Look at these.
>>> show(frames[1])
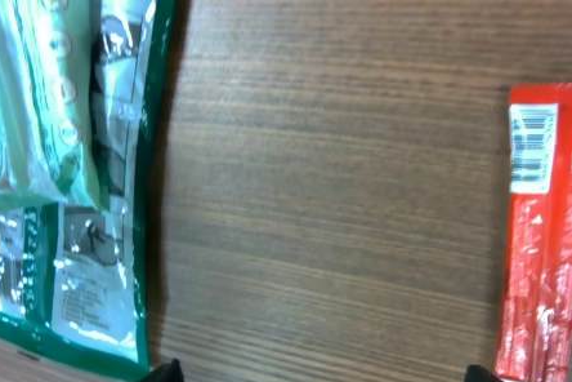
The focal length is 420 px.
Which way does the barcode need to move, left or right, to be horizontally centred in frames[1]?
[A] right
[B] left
[B] left
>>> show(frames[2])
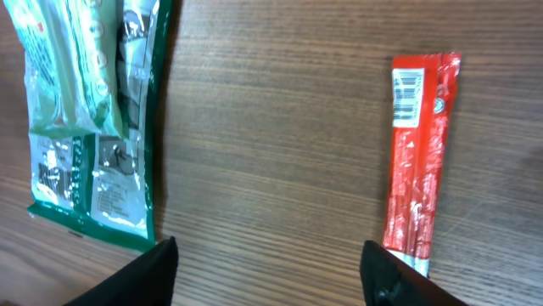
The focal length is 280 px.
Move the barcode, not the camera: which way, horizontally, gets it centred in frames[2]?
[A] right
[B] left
[B] left
